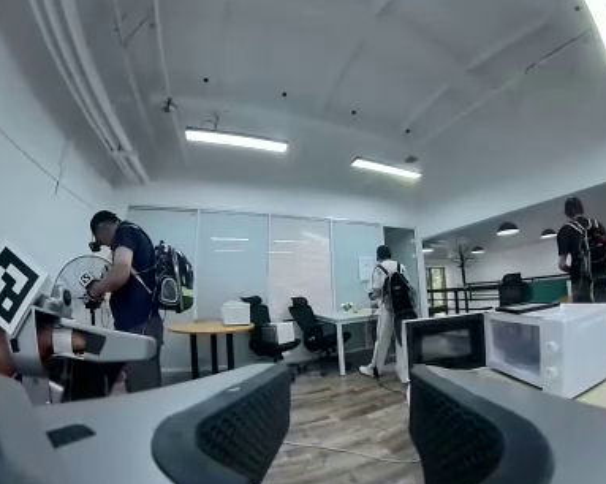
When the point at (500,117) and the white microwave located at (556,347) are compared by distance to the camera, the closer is the white microwave located at (556,347).
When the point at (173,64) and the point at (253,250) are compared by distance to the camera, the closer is the point at (173,64).
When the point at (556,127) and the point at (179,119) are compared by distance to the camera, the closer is the point at (556,127).
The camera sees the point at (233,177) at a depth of 4.09 metres.
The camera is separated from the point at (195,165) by 3.93 metres.
